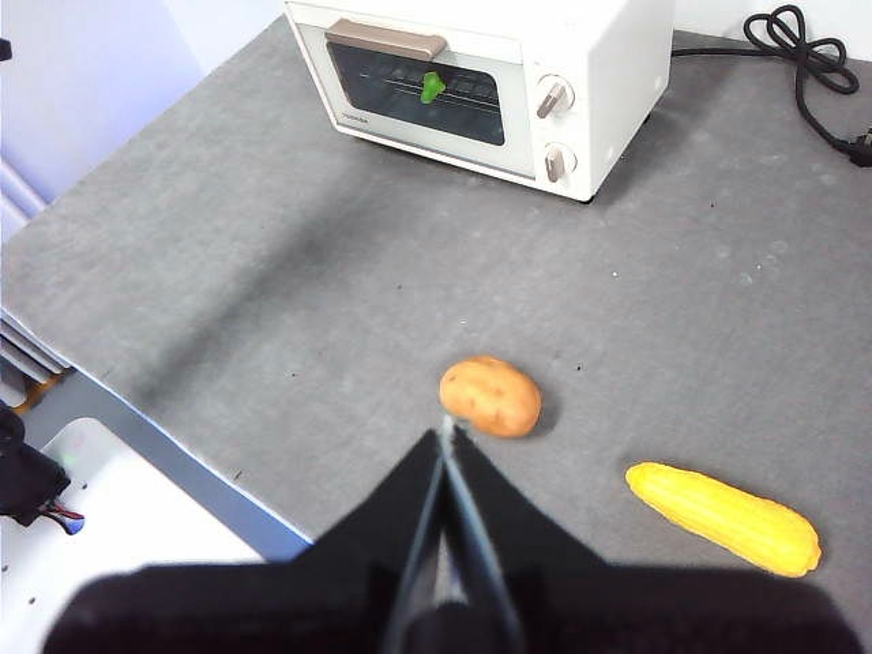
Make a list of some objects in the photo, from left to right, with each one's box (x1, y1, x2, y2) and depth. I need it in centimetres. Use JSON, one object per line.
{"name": "white toaster oven", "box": [285, 0, 674, 200], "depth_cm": 54.4}
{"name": "brown potato", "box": [440, 356, 541, 437], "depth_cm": 50.3}
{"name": "yellow corn cob", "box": [625, 462, 822, 578], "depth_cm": 42.4}
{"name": "black power cord", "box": [672, 4, 872, 168], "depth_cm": 71.3}

